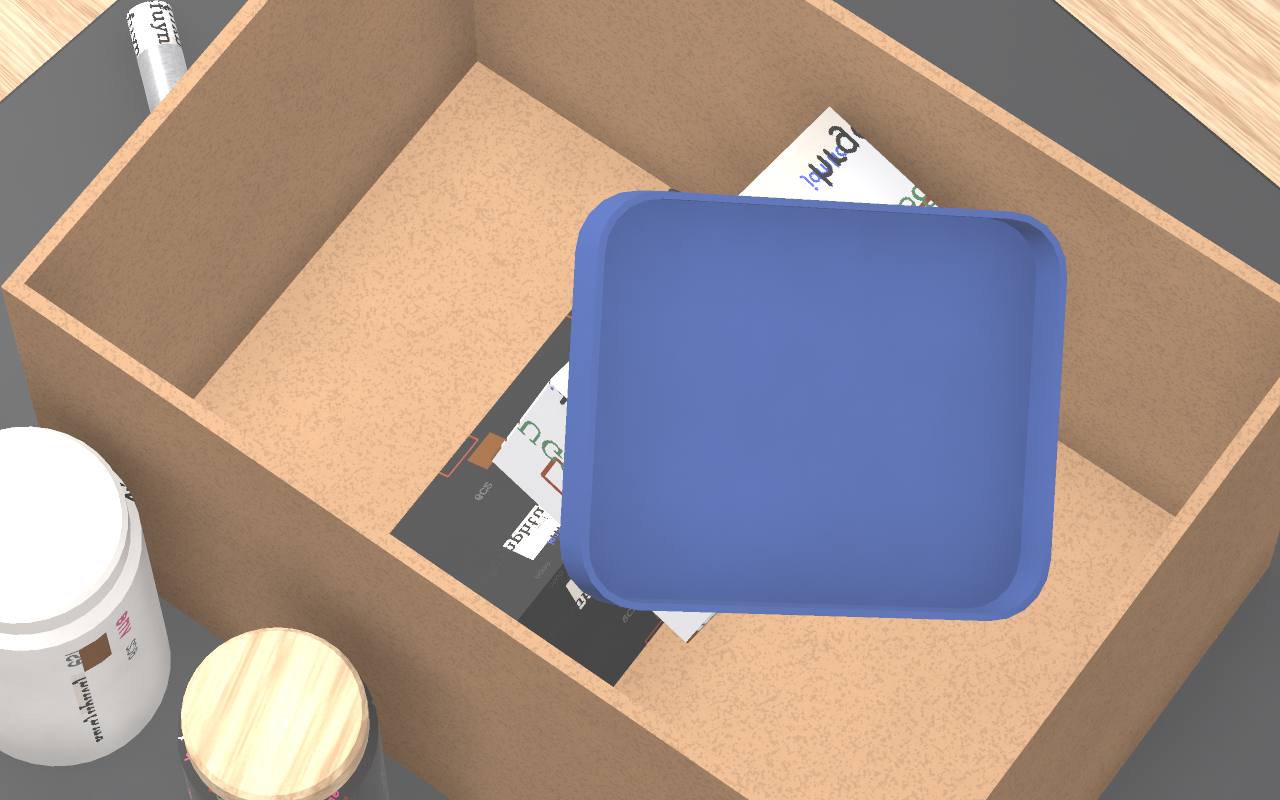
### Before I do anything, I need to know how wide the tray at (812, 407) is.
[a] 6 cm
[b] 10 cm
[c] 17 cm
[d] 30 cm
[c] 17 cm

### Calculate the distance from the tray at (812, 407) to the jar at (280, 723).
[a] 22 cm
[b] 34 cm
[a] 22 cm

